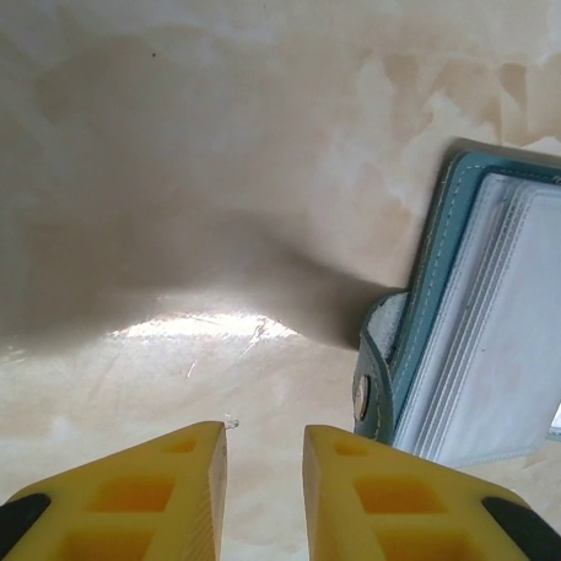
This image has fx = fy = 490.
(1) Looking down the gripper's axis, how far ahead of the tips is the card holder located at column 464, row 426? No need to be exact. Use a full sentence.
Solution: Along the tool axis, the card holder located at column 464, row 426 sits beyond the tool tip by 2 inches.
